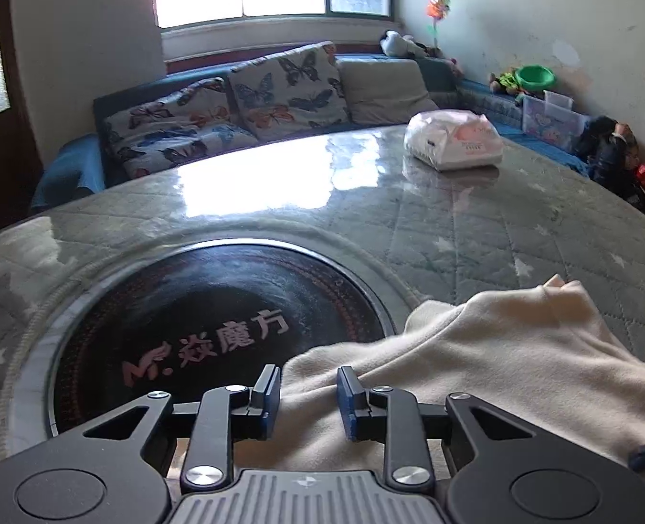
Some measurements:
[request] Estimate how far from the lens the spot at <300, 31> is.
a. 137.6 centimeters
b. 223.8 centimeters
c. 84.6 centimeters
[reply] b
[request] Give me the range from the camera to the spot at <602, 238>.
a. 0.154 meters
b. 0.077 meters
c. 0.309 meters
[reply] c
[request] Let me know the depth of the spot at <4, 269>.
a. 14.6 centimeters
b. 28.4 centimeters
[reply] b
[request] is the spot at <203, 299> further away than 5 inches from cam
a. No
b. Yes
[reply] b
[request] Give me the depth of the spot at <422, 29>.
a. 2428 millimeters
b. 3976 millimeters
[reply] a
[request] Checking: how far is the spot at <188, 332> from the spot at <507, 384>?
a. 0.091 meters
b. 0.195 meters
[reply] b
